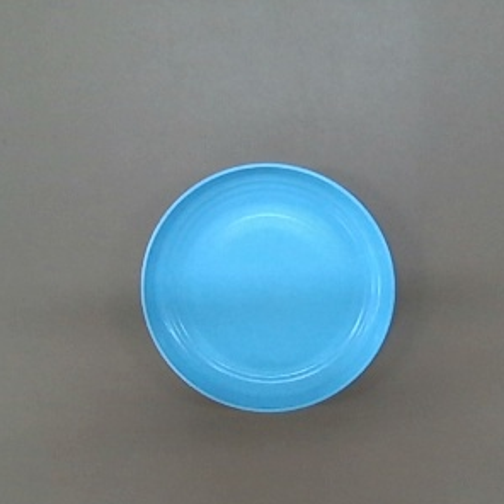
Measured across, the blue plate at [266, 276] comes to 19.5 cm.
